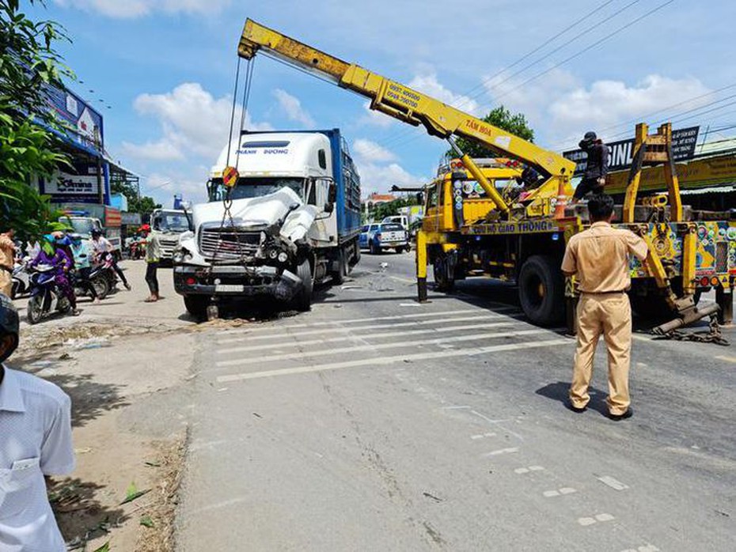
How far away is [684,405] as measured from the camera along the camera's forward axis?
501 centimetres

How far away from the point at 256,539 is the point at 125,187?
269 feet

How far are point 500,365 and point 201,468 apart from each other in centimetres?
385

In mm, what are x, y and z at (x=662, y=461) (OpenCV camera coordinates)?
(2029, 1281, 3861)

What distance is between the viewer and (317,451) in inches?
165

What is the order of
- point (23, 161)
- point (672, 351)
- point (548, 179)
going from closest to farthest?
point (23, 161), point (672, 351), point (548, 179)

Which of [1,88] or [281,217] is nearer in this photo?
[1,88]

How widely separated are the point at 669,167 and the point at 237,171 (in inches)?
307

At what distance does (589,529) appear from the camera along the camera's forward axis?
9.95 ft

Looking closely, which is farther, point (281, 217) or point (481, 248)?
point (481, 248)

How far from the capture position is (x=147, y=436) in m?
4.67

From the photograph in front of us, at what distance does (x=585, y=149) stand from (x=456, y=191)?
4586mm

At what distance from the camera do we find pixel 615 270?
4.77 m

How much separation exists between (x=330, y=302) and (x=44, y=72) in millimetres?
9384

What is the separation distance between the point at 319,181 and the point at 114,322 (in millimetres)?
5115

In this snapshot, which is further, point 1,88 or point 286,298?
point 286,298

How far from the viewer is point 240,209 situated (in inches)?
418

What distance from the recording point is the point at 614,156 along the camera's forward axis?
3094 cm

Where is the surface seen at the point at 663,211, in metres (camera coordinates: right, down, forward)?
(4.12, -0.90, 7.79)

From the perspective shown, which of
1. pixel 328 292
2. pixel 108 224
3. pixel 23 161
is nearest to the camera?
pixel 23 161

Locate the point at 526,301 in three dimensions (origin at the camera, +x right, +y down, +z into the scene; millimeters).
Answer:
(2716, 440, 9578)

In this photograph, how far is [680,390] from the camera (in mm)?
5438

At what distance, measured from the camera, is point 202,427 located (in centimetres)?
480
